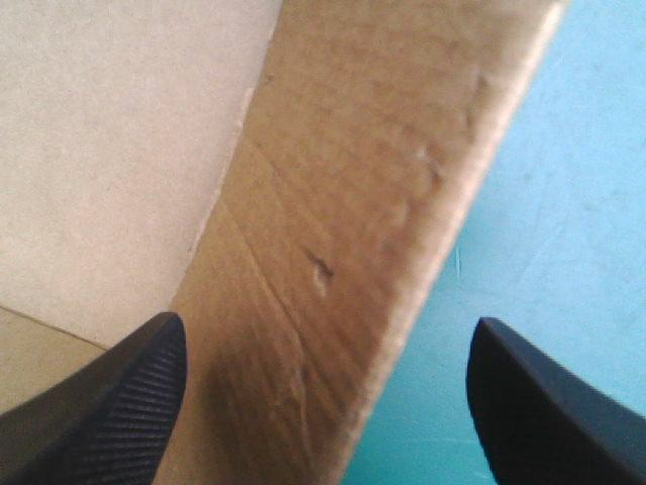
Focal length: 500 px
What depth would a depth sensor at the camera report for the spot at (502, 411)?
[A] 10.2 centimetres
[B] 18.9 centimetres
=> [A] 10.2 centimetres
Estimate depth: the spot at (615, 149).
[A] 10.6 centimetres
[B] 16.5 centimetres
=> [B] 16.5 centimetres
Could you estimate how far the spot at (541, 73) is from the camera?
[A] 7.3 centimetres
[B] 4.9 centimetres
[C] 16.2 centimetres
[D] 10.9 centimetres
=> [C] 16.2 centimetres
